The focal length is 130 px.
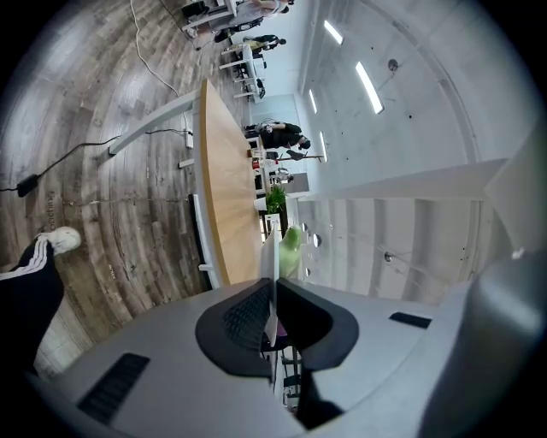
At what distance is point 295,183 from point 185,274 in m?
5.41

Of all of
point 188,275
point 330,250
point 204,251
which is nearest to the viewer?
point 188,275

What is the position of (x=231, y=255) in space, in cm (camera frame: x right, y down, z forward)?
(-15.3, 14.1, 45.3)

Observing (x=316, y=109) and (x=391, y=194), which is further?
(x=316, y=109)

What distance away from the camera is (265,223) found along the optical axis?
51.80 inches

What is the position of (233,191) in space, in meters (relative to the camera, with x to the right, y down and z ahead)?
(-0.173, -0.116, 0.555)

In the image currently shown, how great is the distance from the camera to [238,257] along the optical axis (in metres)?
0.52

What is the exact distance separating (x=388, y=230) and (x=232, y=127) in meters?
3.89

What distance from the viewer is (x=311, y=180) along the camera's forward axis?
5.62 m

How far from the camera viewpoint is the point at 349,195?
6.316 feet

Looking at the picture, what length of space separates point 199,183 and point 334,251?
22.326 feet

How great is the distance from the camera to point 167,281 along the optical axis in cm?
77.5

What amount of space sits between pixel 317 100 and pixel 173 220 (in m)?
7.19

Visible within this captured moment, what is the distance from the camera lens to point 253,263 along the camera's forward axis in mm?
752

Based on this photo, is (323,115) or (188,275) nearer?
(188,275)

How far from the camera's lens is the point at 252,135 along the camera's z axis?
2.23m

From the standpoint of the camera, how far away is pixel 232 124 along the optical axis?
585mm
